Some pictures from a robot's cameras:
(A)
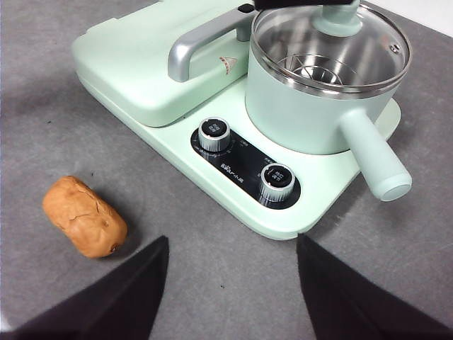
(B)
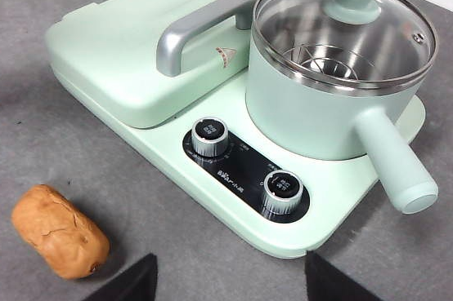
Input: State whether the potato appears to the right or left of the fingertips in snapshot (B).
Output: left
